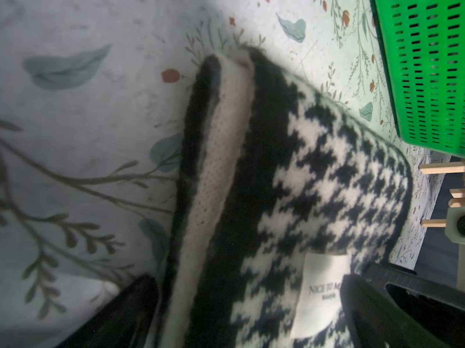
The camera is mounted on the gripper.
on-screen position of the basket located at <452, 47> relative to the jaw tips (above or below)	above
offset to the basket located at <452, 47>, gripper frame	16.5 cm to the right, 10.1 cm up and 11.9 cm forward
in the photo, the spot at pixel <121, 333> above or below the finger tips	below
